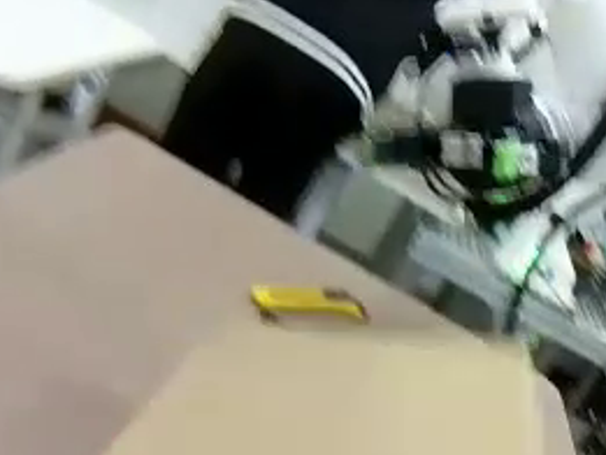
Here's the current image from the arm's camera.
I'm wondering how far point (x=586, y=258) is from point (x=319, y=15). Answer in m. 1.04 meters
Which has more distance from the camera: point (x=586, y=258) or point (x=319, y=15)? point (x=586, y=258)
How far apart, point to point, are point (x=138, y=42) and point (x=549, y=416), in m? 0.86 meters
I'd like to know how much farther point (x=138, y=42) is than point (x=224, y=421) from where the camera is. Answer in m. 0.93 meters
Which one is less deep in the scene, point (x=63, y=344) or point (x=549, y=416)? point (x=63, y=344)
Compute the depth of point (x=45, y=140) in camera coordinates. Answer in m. 1.89 meters
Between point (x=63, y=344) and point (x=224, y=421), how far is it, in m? 0.19 meters
